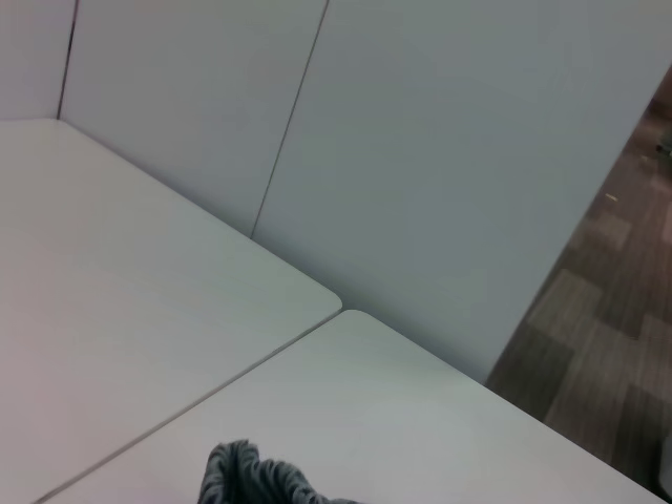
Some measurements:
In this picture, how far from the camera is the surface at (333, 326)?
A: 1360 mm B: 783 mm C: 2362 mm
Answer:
B: 783 mm
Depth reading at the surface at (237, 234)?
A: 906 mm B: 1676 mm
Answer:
A: 906 mm
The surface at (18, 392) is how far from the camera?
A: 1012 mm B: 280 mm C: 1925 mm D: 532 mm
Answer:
D: 532 mm
